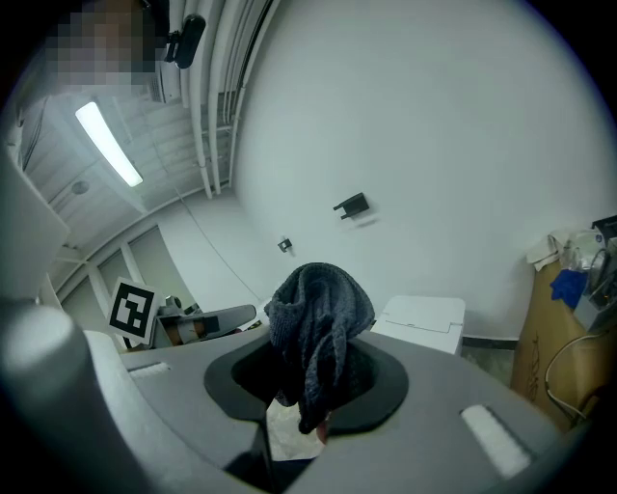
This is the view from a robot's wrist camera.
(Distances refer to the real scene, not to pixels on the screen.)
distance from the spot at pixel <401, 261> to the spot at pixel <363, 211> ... 365 mm.
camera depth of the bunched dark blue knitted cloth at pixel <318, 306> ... 70 mm.
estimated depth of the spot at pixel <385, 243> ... 793 mm.
